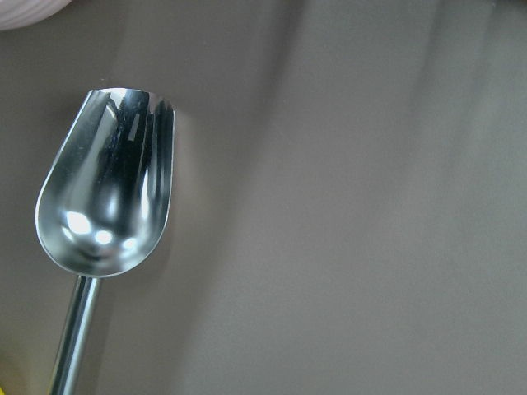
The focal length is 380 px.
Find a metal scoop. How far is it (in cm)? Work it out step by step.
Pixel: (106, 197)
Endpoints: (36, 214), (141, 262)
Span in the image = sqrt((141 - 36)^2 + (262 - 214)^2) = 115 px
True span: about 8.4 cm
Depth = focal length * true span / span in the image = 380 * 8.4 / 115 = 27.8 cm
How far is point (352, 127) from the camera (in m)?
0.301
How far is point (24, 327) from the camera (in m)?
0.329
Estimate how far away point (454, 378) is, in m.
0.312
